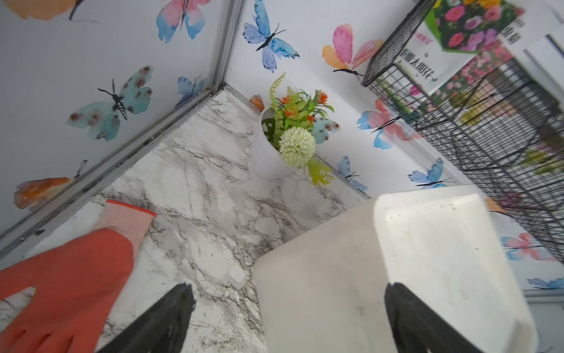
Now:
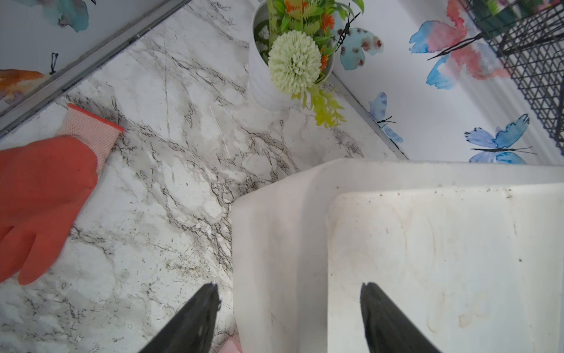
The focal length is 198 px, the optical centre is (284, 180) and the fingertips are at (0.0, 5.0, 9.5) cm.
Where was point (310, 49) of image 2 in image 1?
[309, 137]
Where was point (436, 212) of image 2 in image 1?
[421, 224]
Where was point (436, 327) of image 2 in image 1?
[452, 301]
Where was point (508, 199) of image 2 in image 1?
[454, 210]
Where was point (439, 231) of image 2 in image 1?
[428, 236]
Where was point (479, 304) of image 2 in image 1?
[468, 281]
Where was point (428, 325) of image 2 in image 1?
[447, 300]
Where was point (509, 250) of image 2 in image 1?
[468, 243]
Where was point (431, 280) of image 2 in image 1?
[436, 268]
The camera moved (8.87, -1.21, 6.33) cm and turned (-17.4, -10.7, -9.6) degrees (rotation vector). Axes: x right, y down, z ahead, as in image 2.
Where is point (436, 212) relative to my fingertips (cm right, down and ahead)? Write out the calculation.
Same point in image 1: (421, 224)
Lens distortion: small, but non-square pixels can throw off triangulation
Estimated depth ≈ 16.2 cm
Right of the camera ≈ 12.4 cm
Down from the camera ≈ 2.4 cm
From the fingertips = (right, down, depth) - fingertips = (12.4, 2.4, 16.2) - (0.0, 5.0, 9.5) = (12.4, -2.6, 6.7) cm
If I closed now, would that point be between the fingertips? no
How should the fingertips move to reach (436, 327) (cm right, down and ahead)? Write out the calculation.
Same point in image 1: (452, 301)
Lens distortion: small
With the camera's turn undone = (452, 301) rotated by (17.4, 10.7, 9.6) degrees = (472, 271)
Shift in y = 271 - 327 = -56 px
Pixels from centre = 271 - 180 = 91 px
Depth = (focal length × move down - pixels from centre × move ahead) / shift = (198 × (-1.21) - 91 × 6.33) / (-56) = (-239.58 - 576.03) / (-56) = -815.61 / (-56) = 14.6 cm
Right of the camera ≈ 11.3 cm
Down from the camera ≈ 10.2 cm
From the fingertips = (right, down, depth) - fingertips = (11.3, 10.2, 14.6) - (0.0, 5.0, 9.5) = (11.3, 5.2, 5.1) cm
If I closed now, would that point be between the fingertips? no
